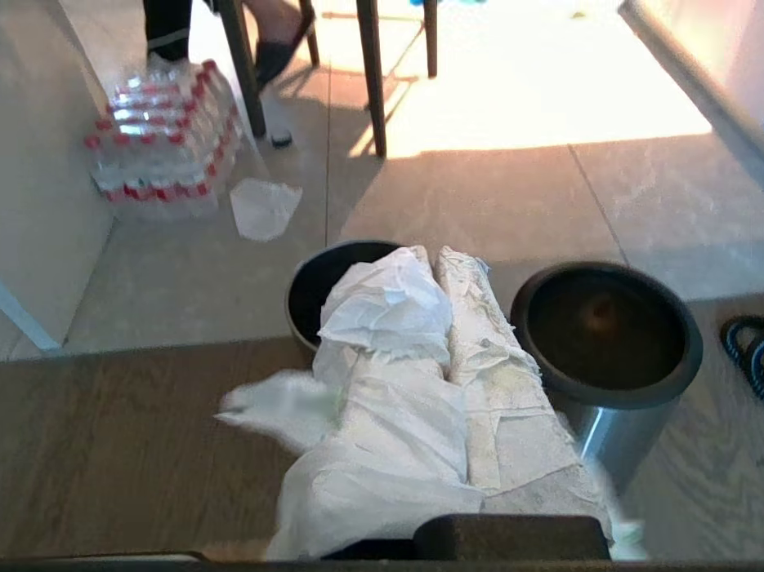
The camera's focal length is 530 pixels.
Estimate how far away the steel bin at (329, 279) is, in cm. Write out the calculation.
Actual size ~ 15.4 cm
Edges: (290, 327), (362, 240)
Size in pixels = sqrt((362 - 290)**2 + (327 - 240)**2) = 113 px
Distance = focal length * actual size / size in pixels = 530 * 15.4 / 113 = 72.2 cm
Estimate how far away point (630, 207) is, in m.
1.163
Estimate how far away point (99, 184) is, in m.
1.159
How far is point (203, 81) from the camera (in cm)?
124.1
